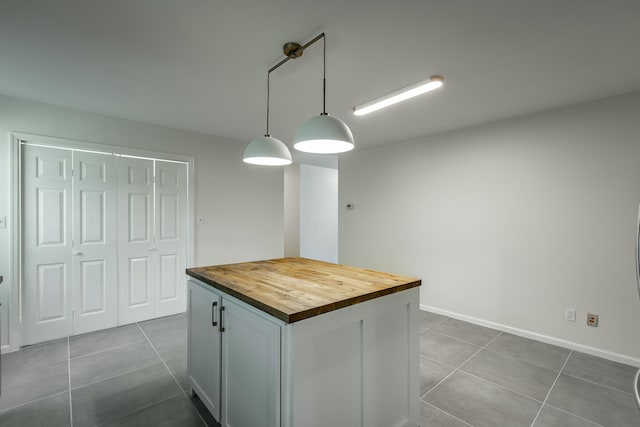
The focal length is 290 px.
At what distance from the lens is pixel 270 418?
4.29 feet

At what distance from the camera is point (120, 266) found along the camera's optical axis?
3.42 m

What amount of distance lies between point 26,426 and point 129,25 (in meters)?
2.54

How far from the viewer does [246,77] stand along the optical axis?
7.71ft

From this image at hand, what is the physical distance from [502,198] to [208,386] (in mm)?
3433

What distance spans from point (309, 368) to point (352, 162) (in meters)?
4.13

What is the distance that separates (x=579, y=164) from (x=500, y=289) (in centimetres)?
153

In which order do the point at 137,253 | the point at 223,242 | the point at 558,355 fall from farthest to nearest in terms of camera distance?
1. the point at 223,242
2. the point at 137,253
3. the point at 558,355

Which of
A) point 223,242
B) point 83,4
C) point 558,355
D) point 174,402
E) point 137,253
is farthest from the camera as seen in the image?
point 223,242

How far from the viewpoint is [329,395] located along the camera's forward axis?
1348 millimetres

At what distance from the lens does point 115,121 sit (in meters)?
3.34

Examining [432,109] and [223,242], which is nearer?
[432,109]

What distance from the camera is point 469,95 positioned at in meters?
2.66

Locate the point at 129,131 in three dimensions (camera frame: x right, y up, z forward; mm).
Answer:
(-2266, 975, 3434)

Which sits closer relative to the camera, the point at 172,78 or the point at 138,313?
the point at 172,78

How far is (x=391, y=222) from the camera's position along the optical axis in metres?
4.45

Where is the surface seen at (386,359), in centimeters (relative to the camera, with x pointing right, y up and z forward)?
(37, -81, 159)

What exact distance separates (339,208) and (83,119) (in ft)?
12.3

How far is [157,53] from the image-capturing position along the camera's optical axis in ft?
6.56

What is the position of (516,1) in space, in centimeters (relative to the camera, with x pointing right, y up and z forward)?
(102, 110, 150)

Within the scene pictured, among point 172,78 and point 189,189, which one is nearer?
point 172,78

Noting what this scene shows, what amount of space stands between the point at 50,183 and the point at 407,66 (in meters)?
3.63

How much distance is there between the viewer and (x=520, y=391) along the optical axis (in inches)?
86.0
